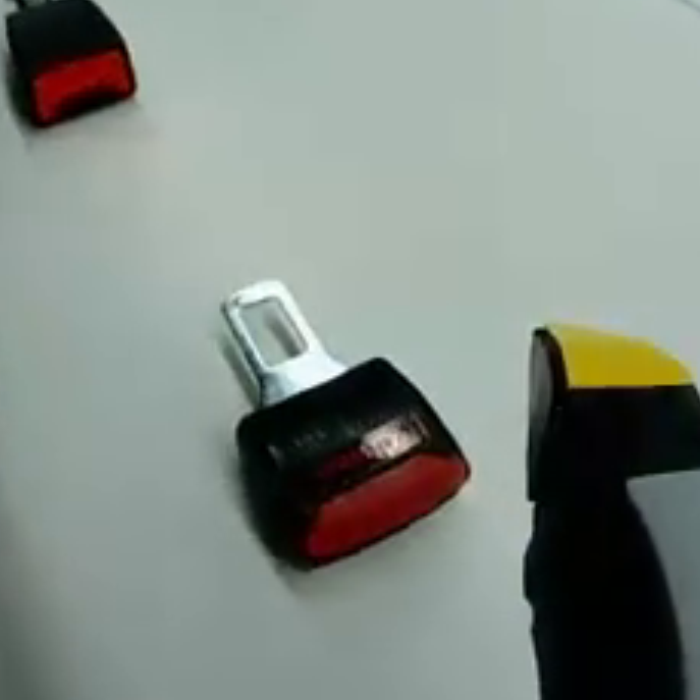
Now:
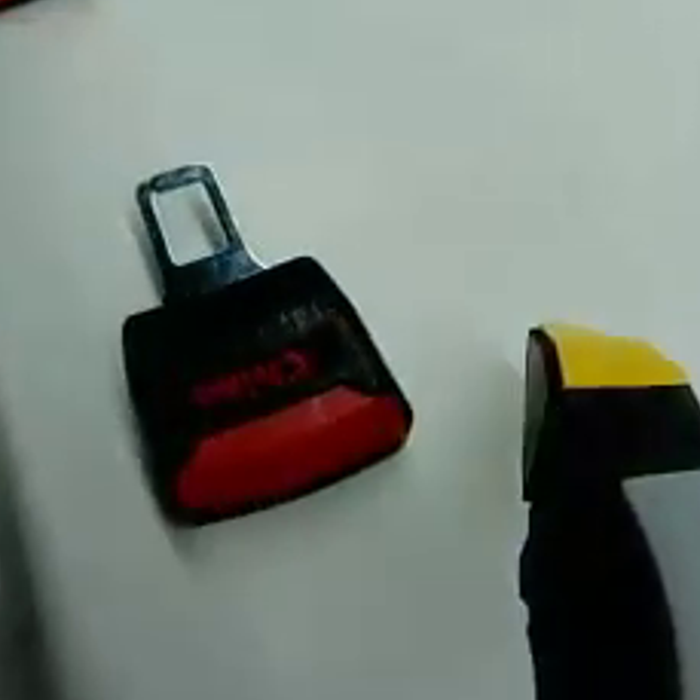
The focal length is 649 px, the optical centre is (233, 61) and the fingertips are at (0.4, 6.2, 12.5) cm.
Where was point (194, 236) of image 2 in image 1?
[276, 346]
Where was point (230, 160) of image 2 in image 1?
[290, 272]
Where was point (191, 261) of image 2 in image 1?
[277, 368]
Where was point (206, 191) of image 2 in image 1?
[281, 305]
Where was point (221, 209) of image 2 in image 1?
[297, 320]
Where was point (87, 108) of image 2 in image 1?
[149, 226]
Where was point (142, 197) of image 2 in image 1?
[226, 314]
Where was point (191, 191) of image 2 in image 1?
[268, 306]
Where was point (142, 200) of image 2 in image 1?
[226, 316]
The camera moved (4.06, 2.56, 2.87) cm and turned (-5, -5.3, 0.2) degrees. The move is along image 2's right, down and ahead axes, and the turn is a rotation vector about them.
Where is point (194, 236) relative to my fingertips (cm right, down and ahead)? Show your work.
Match in image 1: (276, 346)
Lens distortion: noticeable, but triangulation still works here
Corrected for the turn = (276, 346) rotated by (5, 5.3, -0.2) degrees = (335, 283)
Parallax in x = 335 - 194 = 141 px
Pixels from centre = 335 - 233 = 102 px
Depth = (focal length * move right - pixels from centre * move ahead) / parallax = (649 * 4.06 - 102 * 2.87) / 141 = (2634.94 - 292.74) / 141 = 2342.2 / 141 = 16.6 cm
Right of the camera = (x - centre x) * depth / focal length = (194 - 233) * 16.6 / 649 = -1.0 cm
Down from the camera = (y - centre y) * depth / focal length = (236 - 61) * 16.6 / 649 = 4.5 cm
Offset = (right, down, depth) - fingertips = (-1.0, 4.5, 16.6) - (0.4, 6.2, 12.5) = (-1.4, -1.7, 4.1) cm
Between the fingers? no
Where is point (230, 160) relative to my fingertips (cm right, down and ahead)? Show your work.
Match in image 1: (290, 272)
Lens distortion: small
Corrected for the turn = (290, 272) rotated by (5, 5.3, -0.2) degrees = (350, 213)
Parallax in x = 350 - 230 = 120 px
Pixels from centre = 350 - 233 = 117 px
Depth = (focal length * move right - pixels from centre * move ahead) / parallax = (649 * 4.06 - 117 * 2.87) / 120 = (2634.94 - 335.79) / 120 = 2299.15 / 120 = 19.2 cm
Right of the camera = (x - centre x) * depth / focal length = (230 - 233) * 19.2 / 649 = -0.1 cm
Down from the camera = (y - centre y) * depth / focal length = (160 - 61) * 19.2 / 649 = 2.9 cm
Offset = (right, down, depth) - fingertips = (-0.1, 2.9, 19.2) - (0.4, 6.2, 12.5) = (-0.5, -3.3, 6.7) cm
Between the fingers? no
